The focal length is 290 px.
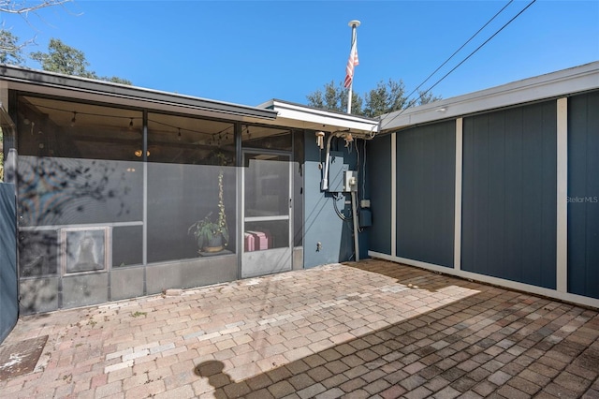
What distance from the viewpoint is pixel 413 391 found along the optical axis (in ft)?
6.27

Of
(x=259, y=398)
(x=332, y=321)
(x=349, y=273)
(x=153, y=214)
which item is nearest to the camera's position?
(x=259, y=398)

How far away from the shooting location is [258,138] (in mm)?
4637

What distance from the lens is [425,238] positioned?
16.8 ft

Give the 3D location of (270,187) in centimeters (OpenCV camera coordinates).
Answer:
(-49, -19, 475)

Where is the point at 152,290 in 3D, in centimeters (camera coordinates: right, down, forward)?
(-193, 119, 377)

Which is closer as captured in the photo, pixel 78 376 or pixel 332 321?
pixel 78 376

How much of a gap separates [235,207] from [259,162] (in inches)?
32.6

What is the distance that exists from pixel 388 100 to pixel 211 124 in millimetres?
15821

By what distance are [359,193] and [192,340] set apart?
14.0 feet

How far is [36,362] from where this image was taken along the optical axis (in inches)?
89.4

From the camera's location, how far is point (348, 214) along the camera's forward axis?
5746 millimetres

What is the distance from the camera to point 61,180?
3.28m

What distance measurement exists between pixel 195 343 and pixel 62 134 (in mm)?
2773

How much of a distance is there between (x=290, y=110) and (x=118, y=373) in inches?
144

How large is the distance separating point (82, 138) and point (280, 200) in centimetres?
278

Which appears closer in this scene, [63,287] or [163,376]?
[163,376]

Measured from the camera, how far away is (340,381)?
6.63ft

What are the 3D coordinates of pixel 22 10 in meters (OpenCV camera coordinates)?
(-3.09, -2.11, 3.22)

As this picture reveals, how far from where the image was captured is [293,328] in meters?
2.88

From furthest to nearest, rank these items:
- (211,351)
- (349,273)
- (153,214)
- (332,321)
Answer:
(349,273), (153,214), (332,321), (211,351)

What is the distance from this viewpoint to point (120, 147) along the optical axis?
11.7 feet
